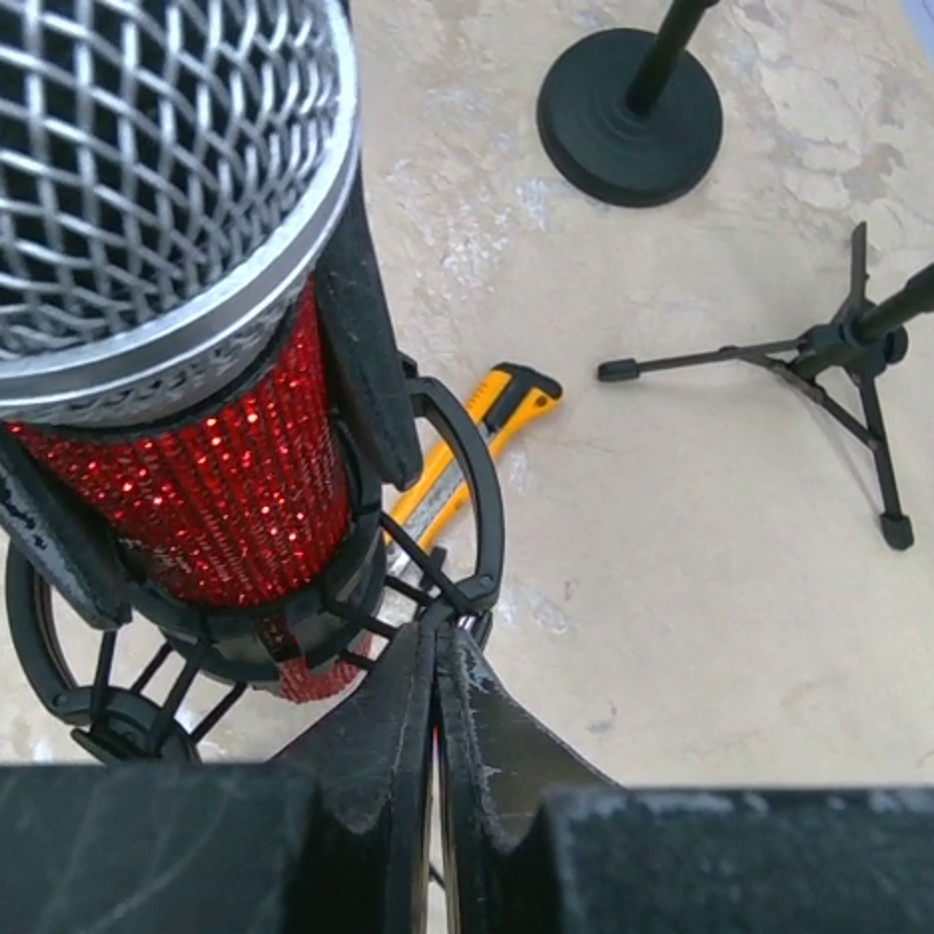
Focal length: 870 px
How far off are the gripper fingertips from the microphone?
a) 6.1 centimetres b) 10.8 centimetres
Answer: b
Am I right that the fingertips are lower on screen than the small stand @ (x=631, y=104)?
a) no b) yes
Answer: b
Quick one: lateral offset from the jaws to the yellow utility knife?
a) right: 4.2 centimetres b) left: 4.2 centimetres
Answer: a
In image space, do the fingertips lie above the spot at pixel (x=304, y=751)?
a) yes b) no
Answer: a
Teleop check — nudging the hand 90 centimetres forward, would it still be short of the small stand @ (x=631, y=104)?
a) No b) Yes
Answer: a
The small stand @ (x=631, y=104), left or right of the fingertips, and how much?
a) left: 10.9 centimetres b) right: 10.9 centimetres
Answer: b
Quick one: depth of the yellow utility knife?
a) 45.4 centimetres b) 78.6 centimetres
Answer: a
